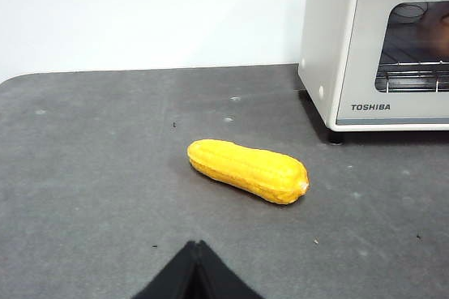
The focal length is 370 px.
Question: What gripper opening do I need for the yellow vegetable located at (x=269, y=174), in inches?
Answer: Around 1.6 inches

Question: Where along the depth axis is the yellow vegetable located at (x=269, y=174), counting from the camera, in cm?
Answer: Around 33.2 centimeters

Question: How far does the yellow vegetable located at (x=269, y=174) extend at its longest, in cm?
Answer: Around 12.9 centimeters

